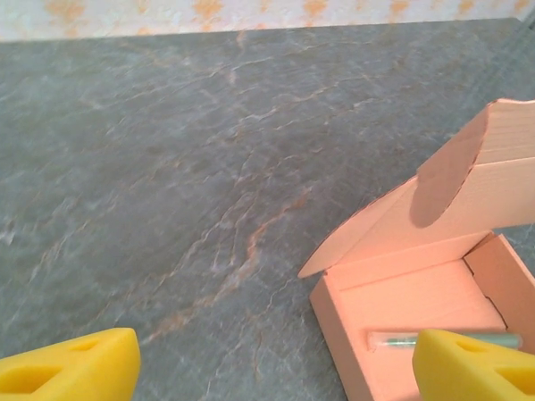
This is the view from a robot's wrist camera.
### Would turning the camera left swing it toward or away from the lid at (x=495, y=176)?
away from

### As a diptych made by cutting this image in two, which panel omits the part of the paper box at (x=417, y=261), left or right?
left

### Rotating the image by a half turn, which half holds the lid at (x=495, y=176), left or right?
left

